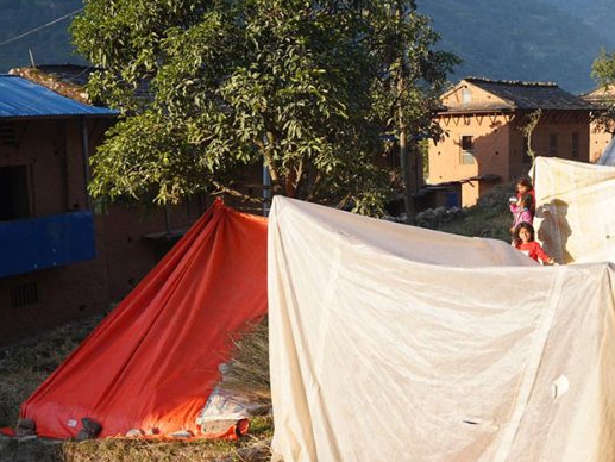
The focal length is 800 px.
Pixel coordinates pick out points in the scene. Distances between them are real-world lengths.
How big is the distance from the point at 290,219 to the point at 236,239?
7.34 ft

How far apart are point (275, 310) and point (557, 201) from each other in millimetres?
6191

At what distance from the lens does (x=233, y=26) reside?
7402 mm

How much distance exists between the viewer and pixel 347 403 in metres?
4.97

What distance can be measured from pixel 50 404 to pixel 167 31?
3615mm

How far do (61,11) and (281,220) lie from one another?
43601 mm

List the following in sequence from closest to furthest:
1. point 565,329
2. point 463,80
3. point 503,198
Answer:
point 565,329, point 503,198, point 463,80

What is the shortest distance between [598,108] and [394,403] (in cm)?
2275

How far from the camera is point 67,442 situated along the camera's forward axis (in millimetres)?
7161

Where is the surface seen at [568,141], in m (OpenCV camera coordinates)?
(8.16, -2.83, 24.58)

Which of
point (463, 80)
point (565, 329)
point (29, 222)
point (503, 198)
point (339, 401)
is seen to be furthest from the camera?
point (463, 80)

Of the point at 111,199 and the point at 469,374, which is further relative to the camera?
the point at 111,199

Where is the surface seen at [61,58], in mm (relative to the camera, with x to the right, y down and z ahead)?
(-11606, -8154, 40181)

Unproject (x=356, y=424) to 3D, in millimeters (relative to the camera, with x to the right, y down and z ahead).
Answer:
(302, 1192, 4912)

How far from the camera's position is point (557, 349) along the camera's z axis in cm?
403

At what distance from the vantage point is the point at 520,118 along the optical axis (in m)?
23.0

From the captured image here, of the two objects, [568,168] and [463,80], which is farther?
[463,80]

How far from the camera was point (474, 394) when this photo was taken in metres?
4.37

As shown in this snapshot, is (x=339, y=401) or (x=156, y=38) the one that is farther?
(x=156, y=38)

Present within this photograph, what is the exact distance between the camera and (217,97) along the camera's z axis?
294 inches

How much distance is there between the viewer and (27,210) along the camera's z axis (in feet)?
45.4

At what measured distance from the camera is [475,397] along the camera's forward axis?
4361mm

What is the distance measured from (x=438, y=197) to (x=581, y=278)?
1992 centimetres
